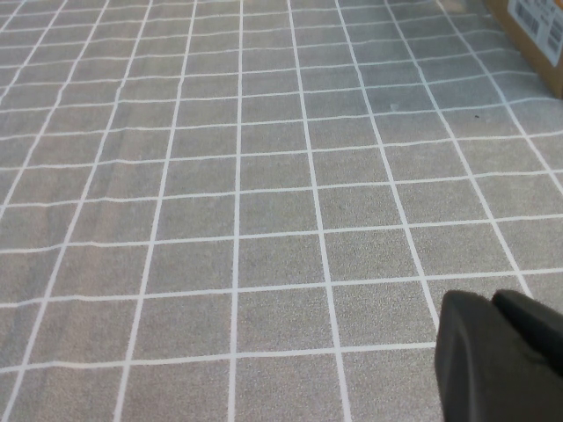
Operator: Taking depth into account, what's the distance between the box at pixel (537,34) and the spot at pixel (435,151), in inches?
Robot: 5.7 inches
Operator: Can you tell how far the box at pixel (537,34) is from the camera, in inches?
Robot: 16.2 inches
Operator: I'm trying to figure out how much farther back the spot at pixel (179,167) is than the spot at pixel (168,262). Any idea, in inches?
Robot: 2.5 inches
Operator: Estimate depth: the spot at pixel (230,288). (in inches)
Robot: 11.0 inches
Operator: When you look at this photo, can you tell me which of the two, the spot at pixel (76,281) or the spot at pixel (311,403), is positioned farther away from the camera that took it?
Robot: The spot at pixel (76,281)
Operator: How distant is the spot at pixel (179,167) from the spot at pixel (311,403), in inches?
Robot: 7.5 inches
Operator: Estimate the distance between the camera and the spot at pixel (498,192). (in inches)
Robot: 12.7 inches
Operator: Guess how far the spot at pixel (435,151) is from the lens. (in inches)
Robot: 14.0 inches
